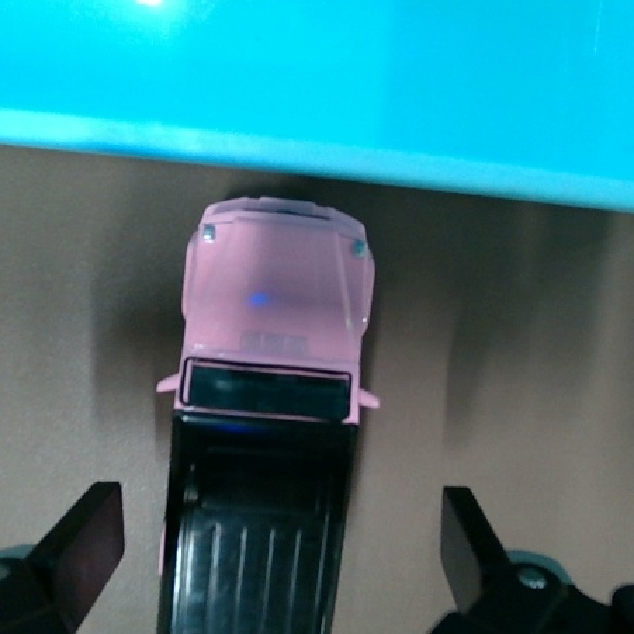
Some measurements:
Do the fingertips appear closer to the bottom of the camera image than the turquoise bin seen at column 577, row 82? yep
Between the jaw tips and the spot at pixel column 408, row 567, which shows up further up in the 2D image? the jaw tips
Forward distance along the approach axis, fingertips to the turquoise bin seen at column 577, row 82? around 2 cm
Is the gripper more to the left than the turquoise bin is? yep
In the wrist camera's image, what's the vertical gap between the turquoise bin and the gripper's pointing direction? up 13 cm
